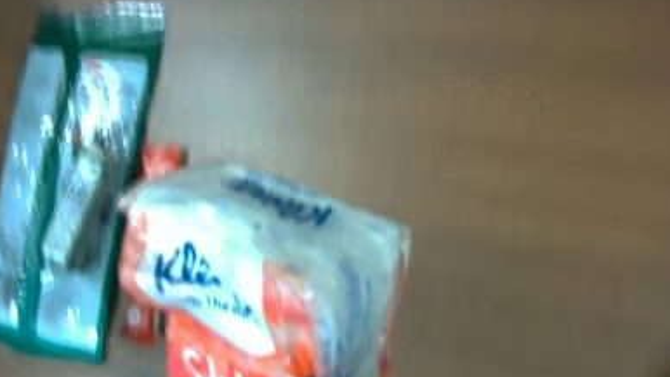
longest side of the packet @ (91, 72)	297 mm
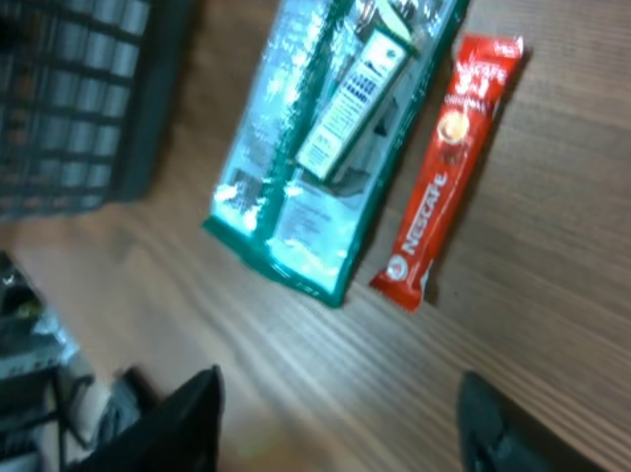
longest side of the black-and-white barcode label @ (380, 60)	84 mm
